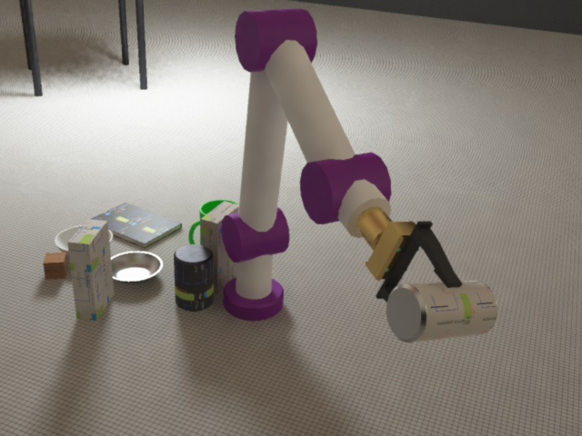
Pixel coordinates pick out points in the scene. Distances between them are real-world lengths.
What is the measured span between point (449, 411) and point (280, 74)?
1.943 ft

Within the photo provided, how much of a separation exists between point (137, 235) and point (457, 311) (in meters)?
0.920

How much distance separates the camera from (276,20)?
38.47 inches

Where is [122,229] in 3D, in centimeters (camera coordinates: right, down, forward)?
(-38.5, 2.6, 151.6)

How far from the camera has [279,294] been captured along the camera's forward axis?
126.9 centimetres

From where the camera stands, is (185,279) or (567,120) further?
(567,120)

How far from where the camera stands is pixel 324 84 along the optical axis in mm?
2723

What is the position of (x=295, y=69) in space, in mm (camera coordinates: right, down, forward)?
(6, -216, 965)

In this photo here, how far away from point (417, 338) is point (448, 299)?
58 millimetres

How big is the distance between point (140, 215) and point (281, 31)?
2.447 ft

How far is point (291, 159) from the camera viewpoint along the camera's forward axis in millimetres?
1980

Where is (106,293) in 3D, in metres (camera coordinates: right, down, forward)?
(-0.350, 0.144, 1.262)

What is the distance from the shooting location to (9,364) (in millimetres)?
1106

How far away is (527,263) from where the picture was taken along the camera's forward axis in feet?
4.895

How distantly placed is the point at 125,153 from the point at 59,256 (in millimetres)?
671

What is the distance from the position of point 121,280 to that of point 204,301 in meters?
0.178

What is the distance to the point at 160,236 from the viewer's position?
4.945 ft

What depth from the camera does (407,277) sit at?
1.415 metres

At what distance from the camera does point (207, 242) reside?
1.276 m
